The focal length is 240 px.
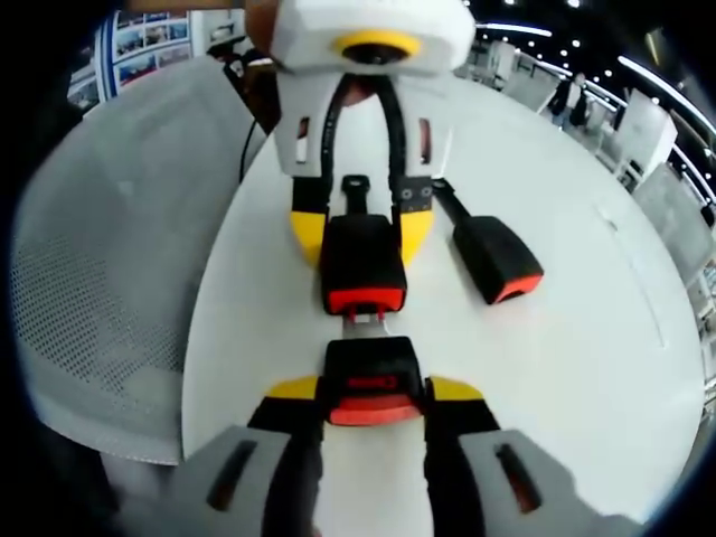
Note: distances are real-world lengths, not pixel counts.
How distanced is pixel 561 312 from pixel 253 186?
0.330m

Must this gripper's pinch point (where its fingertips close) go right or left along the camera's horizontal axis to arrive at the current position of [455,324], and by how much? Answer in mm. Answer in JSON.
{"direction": "right", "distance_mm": 56}

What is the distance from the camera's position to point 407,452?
10.2cm

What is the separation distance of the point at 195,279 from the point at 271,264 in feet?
0.289

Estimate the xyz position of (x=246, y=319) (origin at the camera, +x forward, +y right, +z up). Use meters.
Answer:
(0.143, -0.080, -0.031)

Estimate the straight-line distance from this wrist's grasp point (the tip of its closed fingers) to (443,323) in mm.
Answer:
59

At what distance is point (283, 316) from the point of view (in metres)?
0.146

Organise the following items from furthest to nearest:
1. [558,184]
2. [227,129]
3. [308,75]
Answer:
[558,184]
[227,129]
[308,75]

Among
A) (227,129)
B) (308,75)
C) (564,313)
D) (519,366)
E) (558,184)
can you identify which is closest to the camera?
(308,75)

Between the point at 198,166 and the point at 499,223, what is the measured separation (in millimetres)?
303

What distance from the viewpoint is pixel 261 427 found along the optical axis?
61 millimetres

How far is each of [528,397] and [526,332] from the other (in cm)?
4.9

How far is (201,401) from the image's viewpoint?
107 mm

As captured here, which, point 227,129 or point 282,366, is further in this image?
point 227,129

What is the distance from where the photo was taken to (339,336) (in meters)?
0.141

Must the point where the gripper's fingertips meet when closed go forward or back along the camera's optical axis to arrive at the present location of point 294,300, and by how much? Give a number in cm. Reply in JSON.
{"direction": "forward", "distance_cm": 2.8}

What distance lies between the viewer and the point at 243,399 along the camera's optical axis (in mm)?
113

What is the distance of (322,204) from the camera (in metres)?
0.131

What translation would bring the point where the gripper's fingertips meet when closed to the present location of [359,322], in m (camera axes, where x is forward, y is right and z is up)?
(0.020, -0.008, 0.031)

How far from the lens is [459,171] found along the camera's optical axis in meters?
0.259

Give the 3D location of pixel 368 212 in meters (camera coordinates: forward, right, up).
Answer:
(0.205, 0.002, 0.054)

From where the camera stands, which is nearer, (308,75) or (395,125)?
(308,75)

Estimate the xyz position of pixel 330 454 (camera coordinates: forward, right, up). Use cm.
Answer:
(10.0, -1.9, -9.8)

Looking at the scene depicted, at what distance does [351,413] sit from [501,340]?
0.364 feet

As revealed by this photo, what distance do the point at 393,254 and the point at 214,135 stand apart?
26.9 centimetres

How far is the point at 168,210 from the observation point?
152 mm

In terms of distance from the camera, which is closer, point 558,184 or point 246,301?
point 246,301
